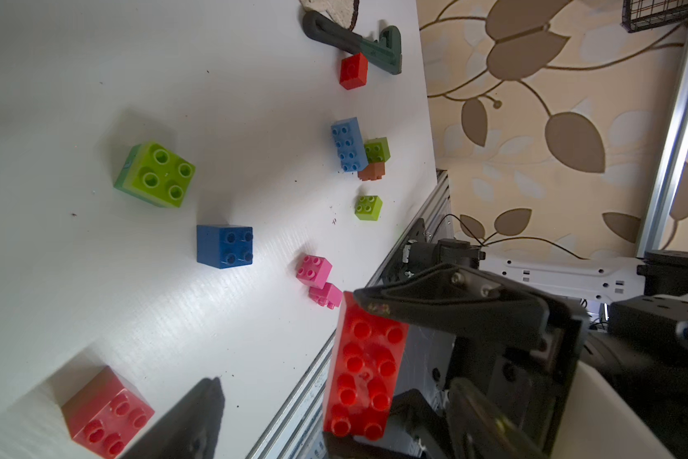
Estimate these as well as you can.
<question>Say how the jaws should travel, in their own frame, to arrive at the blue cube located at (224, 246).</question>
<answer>Left: 9.0 centimeters; down: 2.1 centimeters; forward: 13.4 centimeters</answer>
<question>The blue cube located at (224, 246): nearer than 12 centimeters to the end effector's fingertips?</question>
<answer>No</answer>
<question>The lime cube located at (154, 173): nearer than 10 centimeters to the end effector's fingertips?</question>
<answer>No</answer>
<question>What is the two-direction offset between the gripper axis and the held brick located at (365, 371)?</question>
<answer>Right: 1.5 centimeters; down: 3.2 centimeters</answer>
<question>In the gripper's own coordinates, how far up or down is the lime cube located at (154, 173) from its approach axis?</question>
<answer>Up: 4.1 centimeters</answer>
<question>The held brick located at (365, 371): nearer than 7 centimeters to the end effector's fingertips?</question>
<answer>Yes</answer>
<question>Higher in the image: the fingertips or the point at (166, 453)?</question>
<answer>The fingertips</answer>
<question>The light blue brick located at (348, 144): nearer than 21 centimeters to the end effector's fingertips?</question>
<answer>No</answer>
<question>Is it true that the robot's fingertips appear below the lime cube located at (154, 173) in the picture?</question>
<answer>Yes</answer>
